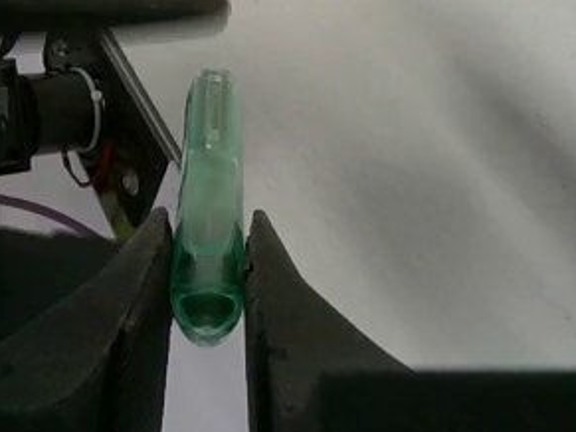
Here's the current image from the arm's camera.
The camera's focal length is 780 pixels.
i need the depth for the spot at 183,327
5.0 in
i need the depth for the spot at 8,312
6.9 in
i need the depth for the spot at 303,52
15.9 in
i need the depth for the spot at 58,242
8.0 in
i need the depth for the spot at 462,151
13.1 in
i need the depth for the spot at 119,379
3.0 in
